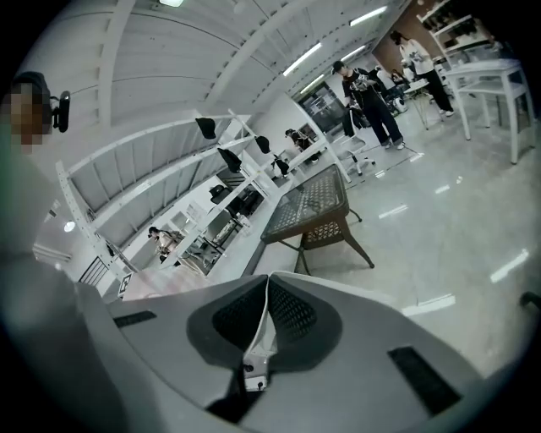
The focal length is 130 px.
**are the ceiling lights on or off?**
the ceiling lights are on.

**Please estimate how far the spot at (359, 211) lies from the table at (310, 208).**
The straight-line distance between the spot at (359, 211) and the table at (310, 208) is 853 millimeters.

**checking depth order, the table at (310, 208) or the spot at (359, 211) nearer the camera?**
From the camera's viewpoint, the closer of the table at (310, 208) and the spot at (359, 211) is the table at (310, 208).

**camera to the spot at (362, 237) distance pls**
Measured from the camera, the spot at (362, 237) is 984 millimeters away.

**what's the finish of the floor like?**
smooth and shiny, with light reflections

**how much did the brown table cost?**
the photo can't show what the table cost, so i can't tell.

